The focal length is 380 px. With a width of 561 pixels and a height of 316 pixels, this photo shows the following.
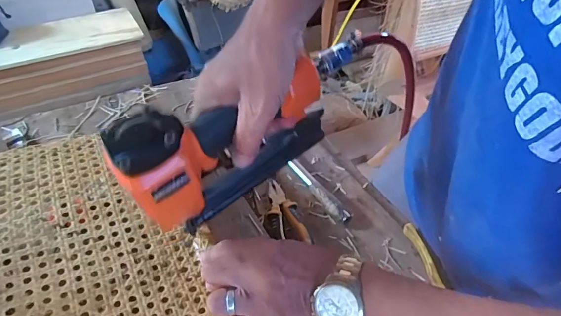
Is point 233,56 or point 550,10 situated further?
point 233,56

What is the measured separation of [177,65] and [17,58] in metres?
0.829

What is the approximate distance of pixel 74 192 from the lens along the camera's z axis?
1.433 feet

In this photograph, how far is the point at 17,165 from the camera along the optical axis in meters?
0.458

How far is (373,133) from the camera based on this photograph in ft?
6.502

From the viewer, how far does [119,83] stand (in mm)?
1950

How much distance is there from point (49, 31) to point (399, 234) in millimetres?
1932

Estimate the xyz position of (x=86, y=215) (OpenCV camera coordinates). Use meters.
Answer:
(-0.215, 0.064, 0.420)

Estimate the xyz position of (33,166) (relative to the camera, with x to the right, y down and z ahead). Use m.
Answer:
(-0.300, 0.010, 0.460)

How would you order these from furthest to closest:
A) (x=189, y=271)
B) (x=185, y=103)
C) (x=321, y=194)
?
1. (x=185, y=103)
2. (x=321, y=194)
3. (x=189, y=271)

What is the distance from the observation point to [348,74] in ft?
8.277

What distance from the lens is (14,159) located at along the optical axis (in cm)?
46.6

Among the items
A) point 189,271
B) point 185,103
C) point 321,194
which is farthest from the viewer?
point 185,103

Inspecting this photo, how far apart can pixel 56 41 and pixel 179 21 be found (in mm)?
659

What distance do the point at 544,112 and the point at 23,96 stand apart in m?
2.004

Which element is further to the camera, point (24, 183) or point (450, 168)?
point (24, 183)

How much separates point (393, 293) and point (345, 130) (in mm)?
1716

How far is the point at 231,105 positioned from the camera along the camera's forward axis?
0.324 metres

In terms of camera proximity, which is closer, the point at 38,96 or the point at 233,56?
the point at 233,56

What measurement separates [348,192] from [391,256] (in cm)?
13.6

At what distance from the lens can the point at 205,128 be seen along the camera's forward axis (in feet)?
1.060

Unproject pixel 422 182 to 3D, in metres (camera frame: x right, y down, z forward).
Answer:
(0.167, 0.029, 0.446)

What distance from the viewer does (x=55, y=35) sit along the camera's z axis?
1.798 metres
